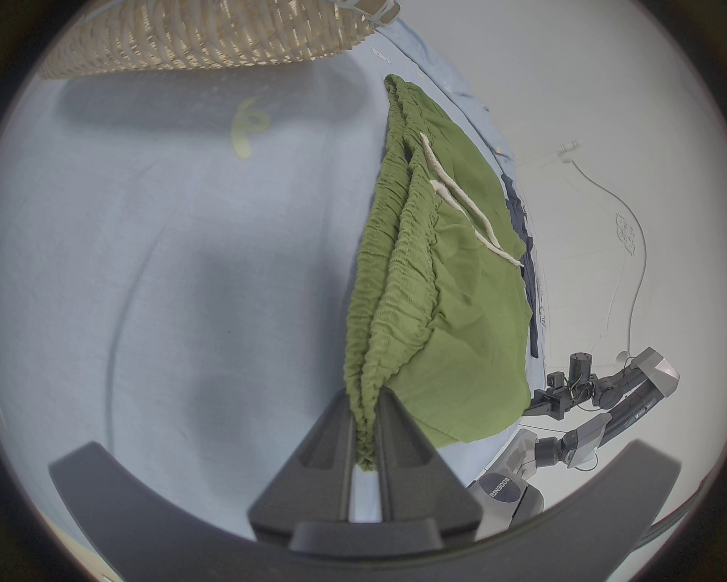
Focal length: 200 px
Which object has the greater depth, the spot at pixel <531, 220> or the spot at pixel <270, 143>? spot at pixel <531, 220>
How far into the scene is the spot at pixel <310, 144>, counting from the camera, in inches? Number only. 3.9
How far is the spot at pixel <310, 144> away from the spot at pixel <270, 143>, in inches? Number only. 1.0
